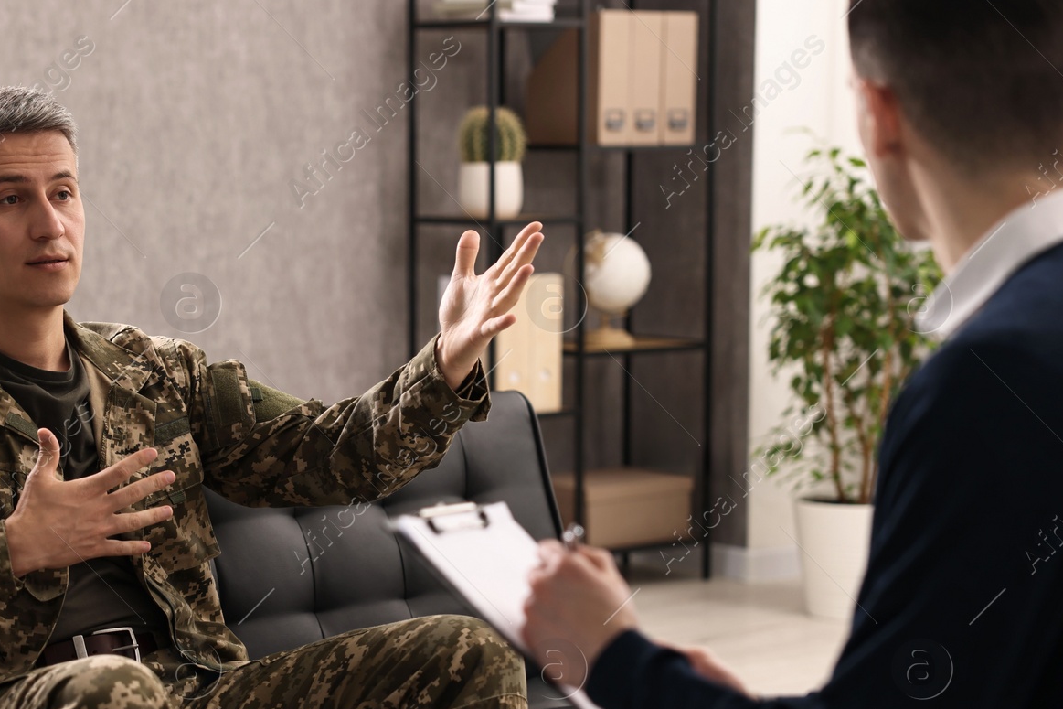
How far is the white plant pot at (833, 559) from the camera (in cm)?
430.1
